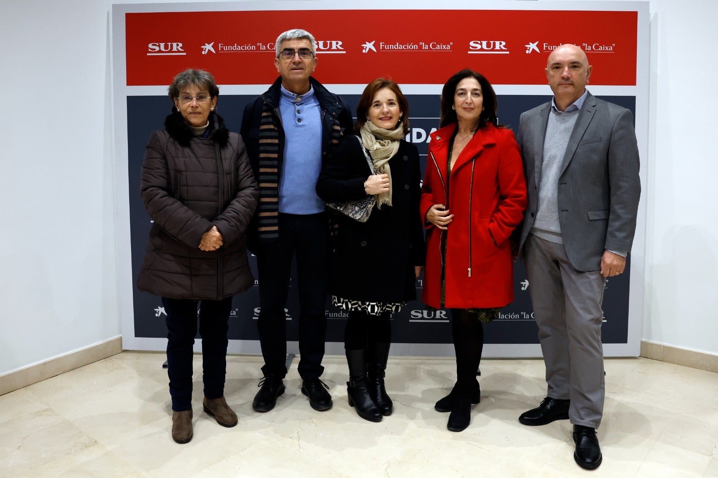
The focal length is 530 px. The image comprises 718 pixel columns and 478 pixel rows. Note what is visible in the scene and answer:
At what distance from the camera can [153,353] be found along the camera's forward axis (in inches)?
151

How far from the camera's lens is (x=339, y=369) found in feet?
11.6

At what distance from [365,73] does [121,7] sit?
1701mm

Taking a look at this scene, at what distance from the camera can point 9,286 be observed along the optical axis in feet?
10.5

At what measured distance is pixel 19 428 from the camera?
8.95 feet

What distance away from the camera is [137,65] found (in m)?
3.64

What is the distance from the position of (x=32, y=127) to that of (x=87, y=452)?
78.6 inches

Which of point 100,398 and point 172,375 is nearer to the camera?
point 172,375

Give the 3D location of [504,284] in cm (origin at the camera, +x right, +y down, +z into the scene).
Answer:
(70, 22, 256)

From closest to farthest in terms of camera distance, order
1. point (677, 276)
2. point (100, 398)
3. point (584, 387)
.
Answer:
point (584, 387), point (100, 398), point (677, 276)

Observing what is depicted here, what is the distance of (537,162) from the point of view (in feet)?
8.37

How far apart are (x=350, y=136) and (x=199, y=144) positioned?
0.72m

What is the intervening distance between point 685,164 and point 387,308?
2365 mm

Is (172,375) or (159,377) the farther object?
(159,377)

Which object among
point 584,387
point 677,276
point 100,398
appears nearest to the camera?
point 584,387

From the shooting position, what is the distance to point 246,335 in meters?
3.80

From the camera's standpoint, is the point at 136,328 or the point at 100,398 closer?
the point at 100,398

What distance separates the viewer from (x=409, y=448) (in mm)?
2500

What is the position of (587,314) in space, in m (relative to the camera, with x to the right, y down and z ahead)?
(1.05, 0.34, 2.45)

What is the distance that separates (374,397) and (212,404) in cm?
86

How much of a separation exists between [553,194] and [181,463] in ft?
6.83

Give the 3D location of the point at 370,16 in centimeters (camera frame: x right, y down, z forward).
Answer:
(8, -147, 354)

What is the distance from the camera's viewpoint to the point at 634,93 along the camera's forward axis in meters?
3.53
